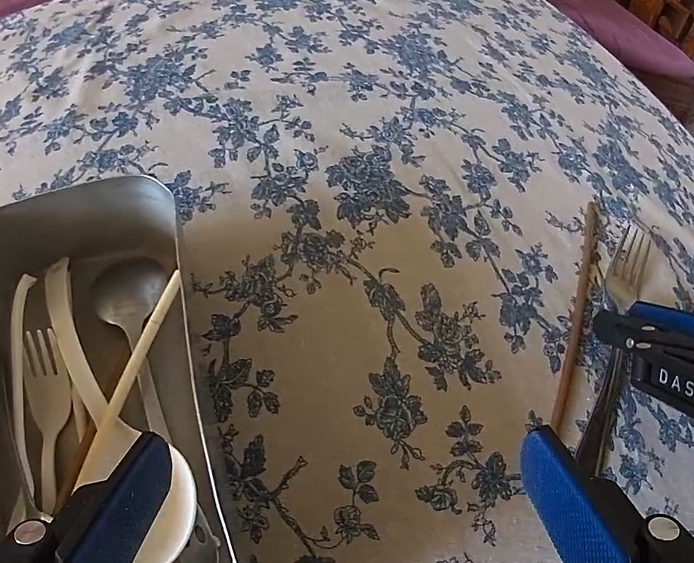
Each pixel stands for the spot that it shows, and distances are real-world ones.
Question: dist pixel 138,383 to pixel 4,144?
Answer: about 24.1 cm

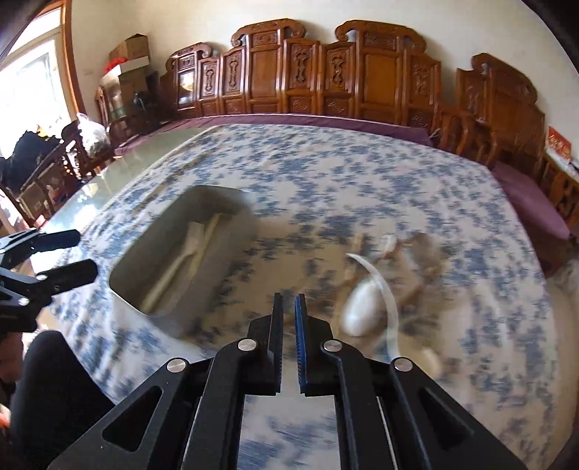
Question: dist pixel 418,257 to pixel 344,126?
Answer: about 93.3 cm

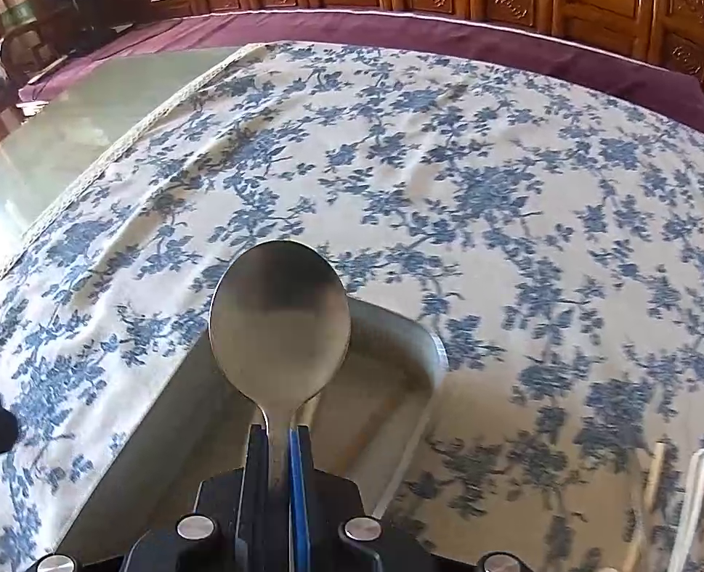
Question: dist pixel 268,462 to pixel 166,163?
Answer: about 41.1 cm

